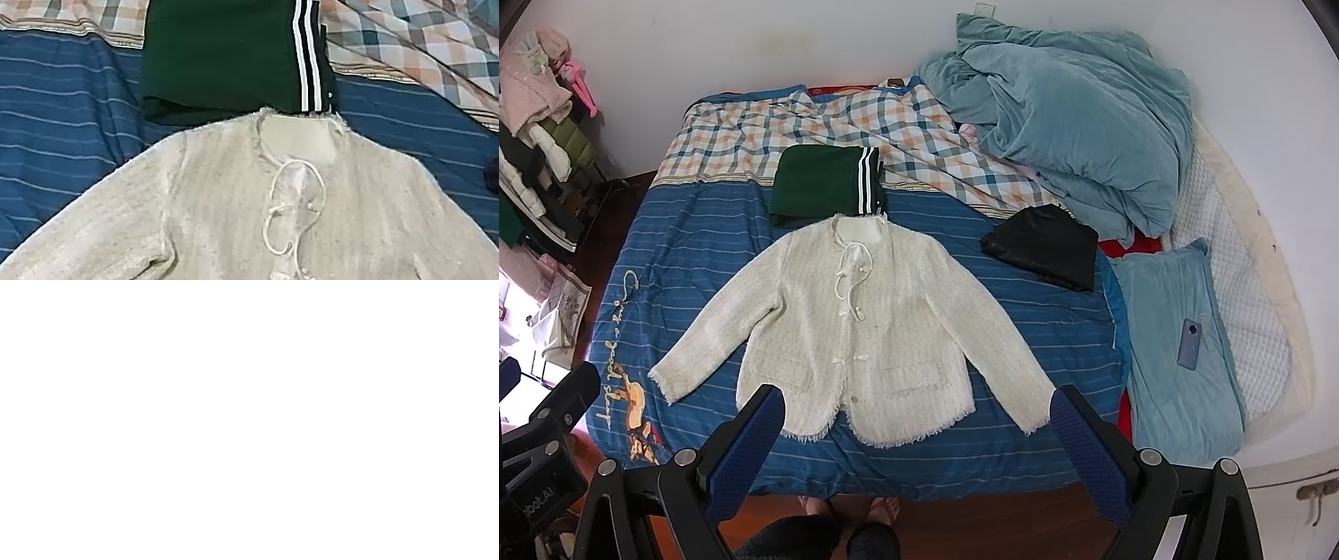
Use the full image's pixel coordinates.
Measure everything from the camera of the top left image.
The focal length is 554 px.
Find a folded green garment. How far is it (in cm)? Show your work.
Position in the image: (219, 59)
Edges: (141, 59), (327, 41)
Span in pixels = sqrt((327 - 141)**2 + (59 - 41)**2) = 187 px
Real span ~ 29.6 cm
Distance = focal length * real span / span in pixels = 554 * 29.6 / 187 = 87.7 cm
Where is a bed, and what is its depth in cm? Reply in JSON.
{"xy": [3, 135], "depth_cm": 83.8}
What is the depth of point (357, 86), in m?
0.86
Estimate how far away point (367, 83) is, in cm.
86.5
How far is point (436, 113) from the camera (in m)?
0.83
